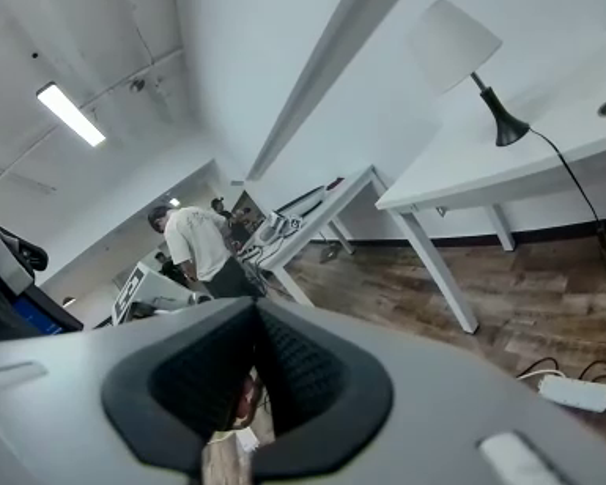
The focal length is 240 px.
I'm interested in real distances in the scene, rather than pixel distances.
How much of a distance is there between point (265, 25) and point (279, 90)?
0.45 m

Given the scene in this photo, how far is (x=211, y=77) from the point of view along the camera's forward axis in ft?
6.27

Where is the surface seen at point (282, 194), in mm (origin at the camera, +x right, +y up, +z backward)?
(-263, 632, -3112)

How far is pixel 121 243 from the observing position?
12.011 feet

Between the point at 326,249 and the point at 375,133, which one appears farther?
the point at 326,249

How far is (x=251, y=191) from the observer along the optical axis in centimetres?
382.3

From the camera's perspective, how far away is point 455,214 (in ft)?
4.30

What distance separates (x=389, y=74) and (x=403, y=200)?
0.71 metres

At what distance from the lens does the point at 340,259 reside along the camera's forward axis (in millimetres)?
2545

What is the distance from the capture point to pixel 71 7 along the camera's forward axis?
2.246 feet

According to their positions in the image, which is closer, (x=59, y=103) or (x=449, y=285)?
(x=449, y=285)

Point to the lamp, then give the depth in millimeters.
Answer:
(461, 49), 362 millimeters

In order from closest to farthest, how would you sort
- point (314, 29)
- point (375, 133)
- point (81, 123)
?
point (314, 29)
point (375, 133)
point (81, 123)

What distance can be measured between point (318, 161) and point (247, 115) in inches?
32.15

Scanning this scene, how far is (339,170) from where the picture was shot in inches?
73.08

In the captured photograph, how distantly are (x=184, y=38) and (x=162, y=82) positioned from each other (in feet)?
2.45

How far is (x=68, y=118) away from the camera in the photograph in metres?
1.35

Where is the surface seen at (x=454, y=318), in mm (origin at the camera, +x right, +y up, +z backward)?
(729, -390, -1116)
